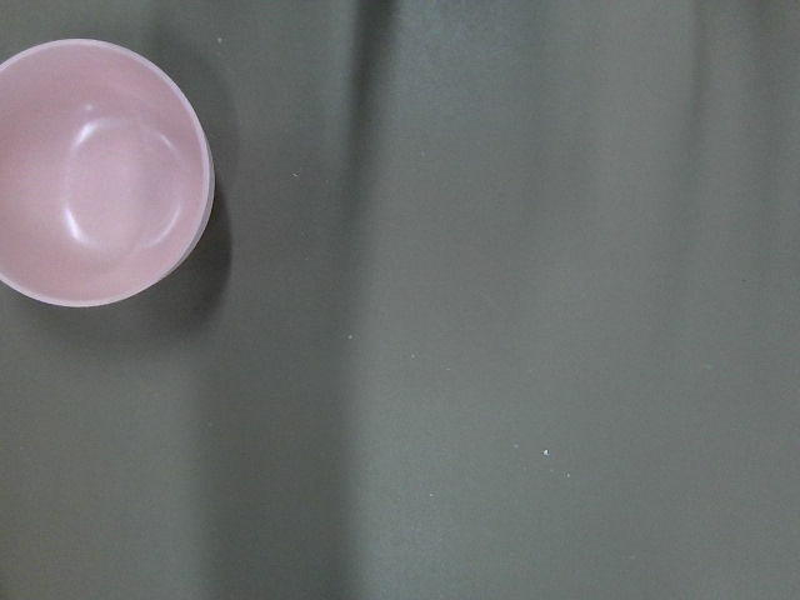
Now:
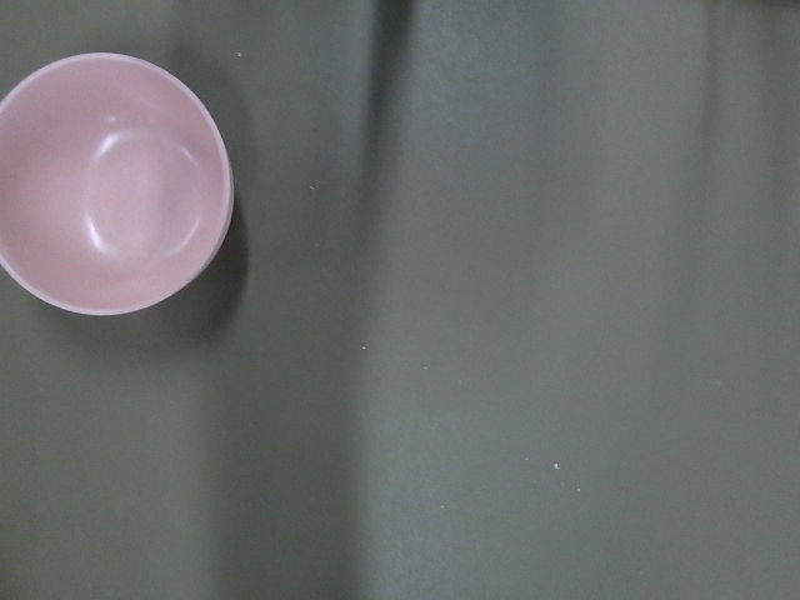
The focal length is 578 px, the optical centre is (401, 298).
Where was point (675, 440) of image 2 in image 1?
[665, 426]
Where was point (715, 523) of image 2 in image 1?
[705, 508]
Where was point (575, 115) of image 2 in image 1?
[562, 99]
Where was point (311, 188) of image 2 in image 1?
[295, 175]
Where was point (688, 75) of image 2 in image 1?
[675, 57]
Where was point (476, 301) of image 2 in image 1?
[464, 289]
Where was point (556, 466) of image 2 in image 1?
[546, 453]
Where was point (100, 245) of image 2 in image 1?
[79, 236]
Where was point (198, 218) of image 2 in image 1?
[179, 207]
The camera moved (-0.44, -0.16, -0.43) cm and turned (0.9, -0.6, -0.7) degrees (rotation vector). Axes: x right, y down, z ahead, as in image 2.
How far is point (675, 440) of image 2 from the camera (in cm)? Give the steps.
Match in image 1: (665, 426)
Lens distortion: small
Corrected for the turn = (665, 426) rotated by (-0.9, 0.6, 0.7) degrees = (672, 439)
Shift in x = 672 - 675 = -3 px, too small to triangulate
Depth ≈ 34.8 cm
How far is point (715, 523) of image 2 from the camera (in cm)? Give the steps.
Match in image 1: (705, 508)
Lens distortion: small
Corrected for the turn = (705, 508) rotated by (-0.9, 0.6, 0.7) degrees = (712, 523)
Shift in x = 712 - 715 = -3 px, too small to triangulate
Depth ≈ 34.9 cm
